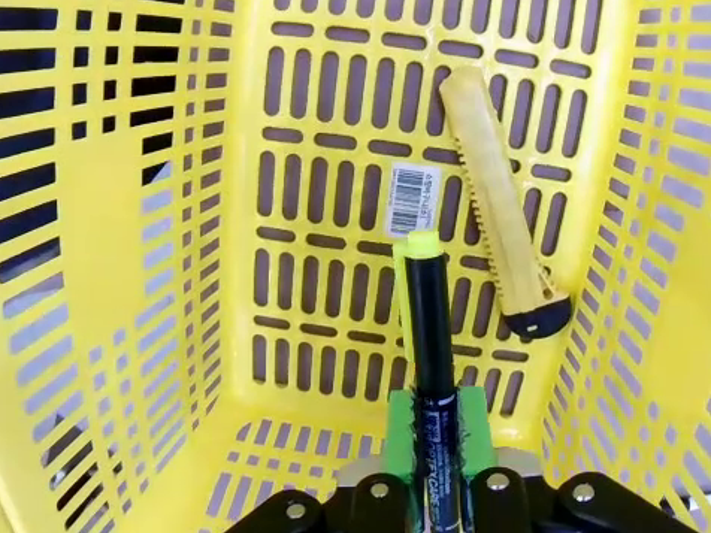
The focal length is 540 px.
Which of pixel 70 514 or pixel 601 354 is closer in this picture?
pixel 70 514

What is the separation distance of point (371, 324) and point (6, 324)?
0.200m

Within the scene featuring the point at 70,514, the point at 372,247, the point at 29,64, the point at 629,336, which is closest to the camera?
the point at 29,64

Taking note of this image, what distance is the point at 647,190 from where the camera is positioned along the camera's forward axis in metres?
0.207

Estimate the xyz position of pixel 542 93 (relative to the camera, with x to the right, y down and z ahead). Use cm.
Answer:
(9.1, -8.5, 24.5)

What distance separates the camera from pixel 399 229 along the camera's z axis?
279 millimetres

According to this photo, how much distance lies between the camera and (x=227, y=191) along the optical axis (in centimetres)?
27.9

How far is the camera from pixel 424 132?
0.260m

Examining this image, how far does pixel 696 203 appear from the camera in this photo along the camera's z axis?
0.558 ft

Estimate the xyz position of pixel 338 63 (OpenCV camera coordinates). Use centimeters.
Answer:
(-1.0, -10.0, 25.5)

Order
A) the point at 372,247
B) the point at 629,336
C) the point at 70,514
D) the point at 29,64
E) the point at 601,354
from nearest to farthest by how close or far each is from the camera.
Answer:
the point at 29,64 → the point at 70,514 → the point at 629,336 → the point at 601,354 → the point at 372,247

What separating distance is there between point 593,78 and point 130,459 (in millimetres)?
285

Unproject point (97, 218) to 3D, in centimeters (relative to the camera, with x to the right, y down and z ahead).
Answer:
(-9.2, -1.7, 17.7)

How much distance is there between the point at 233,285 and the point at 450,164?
13.7cm

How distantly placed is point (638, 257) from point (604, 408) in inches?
2.87

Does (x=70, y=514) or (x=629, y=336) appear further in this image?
(x=629, y=336)

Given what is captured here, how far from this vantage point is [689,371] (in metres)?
0.166

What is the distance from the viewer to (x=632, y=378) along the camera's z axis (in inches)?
8.12

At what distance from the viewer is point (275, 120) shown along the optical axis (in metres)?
0.268

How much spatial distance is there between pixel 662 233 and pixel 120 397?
23.3 centimetres

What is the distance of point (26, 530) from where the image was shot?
152mm

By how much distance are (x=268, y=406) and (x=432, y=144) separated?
187 mm
